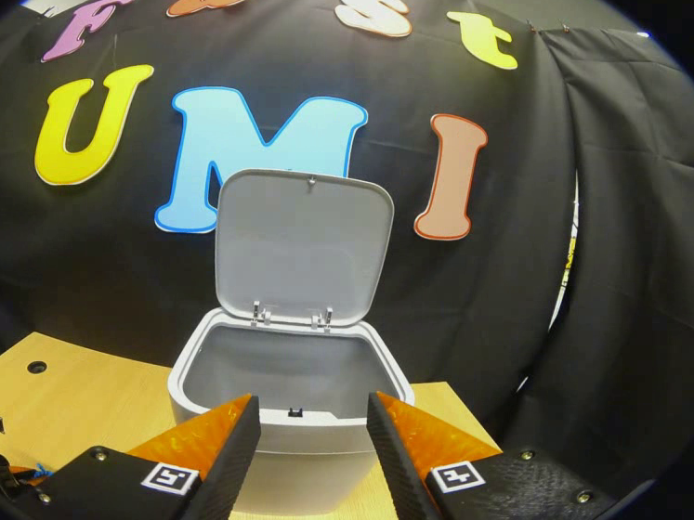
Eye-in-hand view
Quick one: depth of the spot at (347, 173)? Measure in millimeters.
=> 480
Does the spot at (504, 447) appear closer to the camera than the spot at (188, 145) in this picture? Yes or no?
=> No.
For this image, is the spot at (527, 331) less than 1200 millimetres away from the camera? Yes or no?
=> Yes.
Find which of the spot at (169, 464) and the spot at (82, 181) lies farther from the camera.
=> spot at (82, 181)
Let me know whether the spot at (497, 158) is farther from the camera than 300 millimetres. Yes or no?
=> Yes.
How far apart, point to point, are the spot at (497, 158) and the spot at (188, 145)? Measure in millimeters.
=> 605
